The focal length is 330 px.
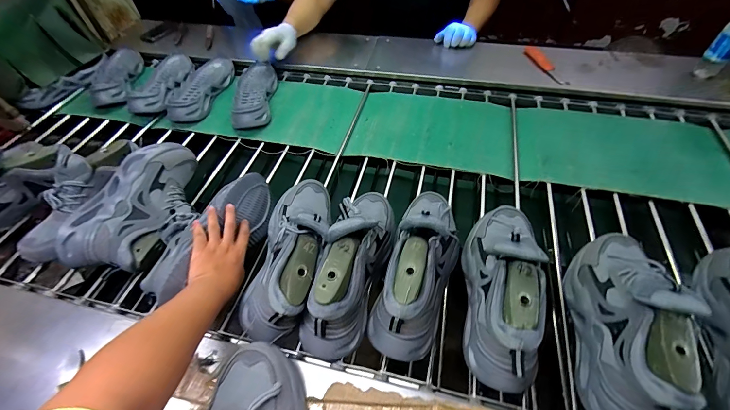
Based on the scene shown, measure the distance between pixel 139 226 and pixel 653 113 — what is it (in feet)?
4.130

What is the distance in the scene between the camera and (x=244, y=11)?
124.2 centimetres

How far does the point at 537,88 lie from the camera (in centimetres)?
93.9

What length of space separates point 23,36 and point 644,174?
163.9cm

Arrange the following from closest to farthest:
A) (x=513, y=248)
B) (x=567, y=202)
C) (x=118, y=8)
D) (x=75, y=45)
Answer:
1. (x=513, y=248)
2. (x=567, y=202)
3. (x=75, y=45)
4. (x=118, y=8)

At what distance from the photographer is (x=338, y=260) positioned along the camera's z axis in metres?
0.478

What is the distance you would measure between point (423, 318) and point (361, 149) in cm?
47.6

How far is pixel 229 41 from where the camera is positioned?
1301 millimetres

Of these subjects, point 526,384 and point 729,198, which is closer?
point 526,384

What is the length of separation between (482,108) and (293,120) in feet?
1.730

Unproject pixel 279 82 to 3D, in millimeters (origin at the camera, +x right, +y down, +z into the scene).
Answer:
(-262, -376, 1003)

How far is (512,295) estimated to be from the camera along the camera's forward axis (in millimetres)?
438

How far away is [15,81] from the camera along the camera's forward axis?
2.983ft

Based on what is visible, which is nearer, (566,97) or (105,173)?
(105,173)

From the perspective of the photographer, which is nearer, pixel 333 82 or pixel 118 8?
pixel 333 82

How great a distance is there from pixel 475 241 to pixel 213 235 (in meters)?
0.453

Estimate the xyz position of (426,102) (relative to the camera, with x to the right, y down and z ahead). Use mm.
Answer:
(177, -295, 943)

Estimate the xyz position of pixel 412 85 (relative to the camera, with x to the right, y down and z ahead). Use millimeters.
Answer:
(143, -362, 989)

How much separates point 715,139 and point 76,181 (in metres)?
1.473

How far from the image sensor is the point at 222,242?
0.544 meters

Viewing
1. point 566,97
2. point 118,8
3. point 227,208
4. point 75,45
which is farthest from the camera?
point 118,8

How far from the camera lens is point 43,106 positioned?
3.132 feet

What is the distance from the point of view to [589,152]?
79.1cm
